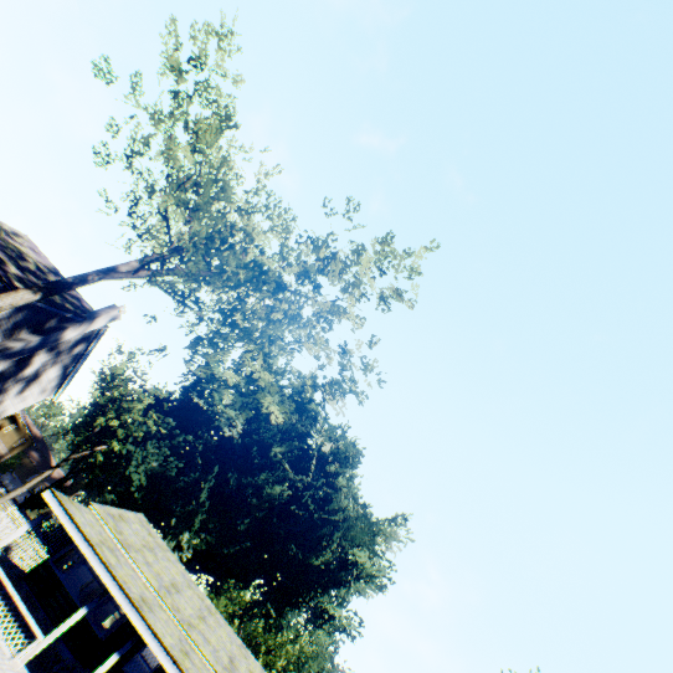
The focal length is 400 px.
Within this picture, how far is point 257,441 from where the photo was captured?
49211mm

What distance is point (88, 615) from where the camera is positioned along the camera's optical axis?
16191mm

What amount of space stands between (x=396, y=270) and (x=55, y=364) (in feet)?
77.8

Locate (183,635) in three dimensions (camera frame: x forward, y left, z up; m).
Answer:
(16.85, 6.84, -13.30)

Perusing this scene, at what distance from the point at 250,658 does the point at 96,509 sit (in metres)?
11.8

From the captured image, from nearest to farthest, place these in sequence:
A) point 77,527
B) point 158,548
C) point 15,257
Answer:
1. point 77,527
2. point 158,548
3. point 15,257

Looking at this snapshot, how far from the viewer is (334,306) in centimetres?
1526

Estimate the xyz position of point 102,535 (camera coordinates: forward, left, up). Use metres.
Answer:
(17.19, 10.46, -8.93)

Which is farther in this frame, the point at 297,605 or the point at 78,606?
the point at 297,605

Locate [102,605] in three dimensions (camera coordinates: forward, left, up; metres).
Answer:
(16.55, 10.18, -11.70)

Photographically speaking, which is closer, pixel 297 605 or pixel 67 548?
pixel 67 548

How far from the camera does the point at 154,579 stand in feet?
59.5

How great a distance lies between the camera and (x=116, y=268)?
17069 mm

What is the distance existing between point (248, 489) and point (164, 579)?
80.2 feet

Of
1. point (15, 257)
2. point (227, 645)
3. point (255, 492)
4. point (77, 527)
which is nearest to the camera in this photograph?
point (77, 527)

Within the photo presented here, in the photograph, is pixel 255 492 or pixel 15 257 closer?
pixel 15 257

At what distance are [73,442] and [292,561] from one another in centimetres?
5217

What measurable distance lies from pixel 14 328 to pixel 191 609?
725 inches

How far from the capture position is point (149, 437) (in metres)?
44.0

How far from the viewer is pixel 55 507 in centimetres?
1522

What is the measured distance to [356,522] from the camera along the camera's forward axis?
152 ft

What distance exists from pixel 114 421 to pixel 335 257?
114ft

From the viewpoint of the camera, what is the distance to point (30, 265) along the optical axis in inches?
1026
